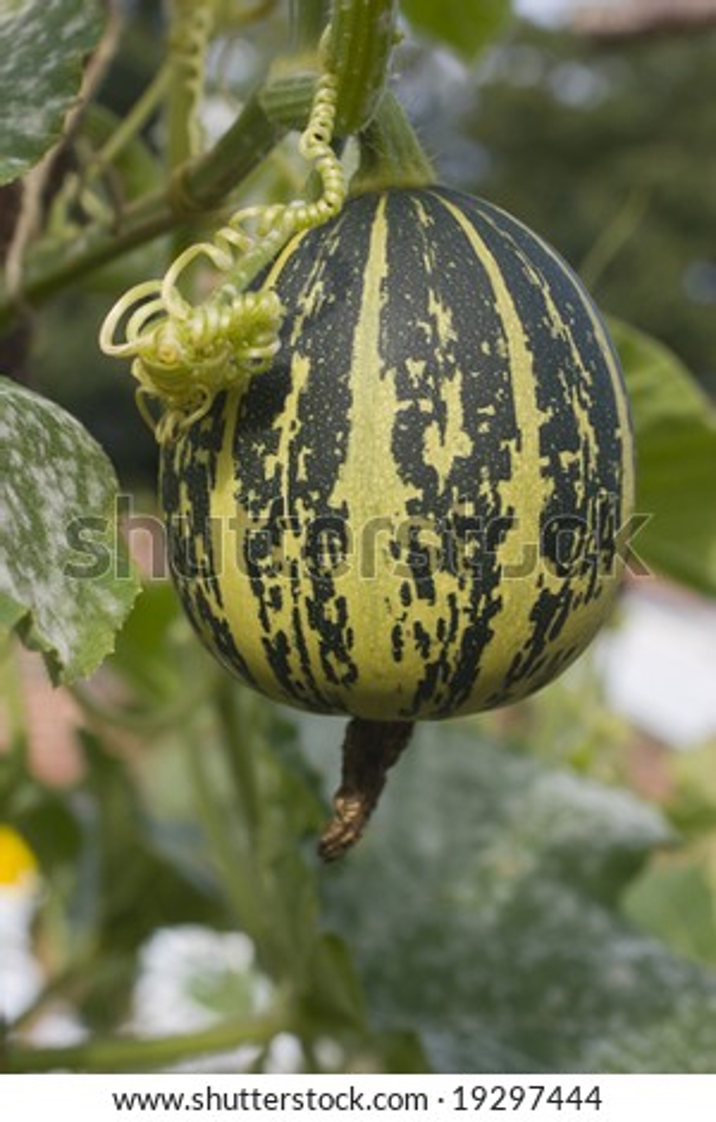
Please report the distance between the lens and the gourd at (x=387, y=449). (in centimeters) Roughly is fine. Answer in a sentence. Its depth is about 50 centimeters.
distance from camera to the dried brown stem at (x=361, y=779) (centimeters)? Roughly is fine. Answer in a sentence. It's 54 centimeters away.
Give the depth of the spot at (x=225, y=631) relative to the camera. (in centimeters) Roughly is fine. Tell me briefly. Close to 53 centimeters.
What's the distance to the curly tendril at (x=230, y=313) from the camera position (centimeters)? Roughly is fine. Tell me briefly. Depth: 49 centimeters.
How far does the camera sit from the spot at (x=294, y=631) (centimeters)? Roughly is fine. Tell me briefly. Looks like 51 centimeters.
Would the spot at (x=519, y=645) be more than 40 centimeters from the camera in this shot? (Y/N) Y
How far does the camera sit from the spot at (x=421, y=574) (centimeters)? Roughly is fine. Answer in a sentence. The depth is 50 centimeters.
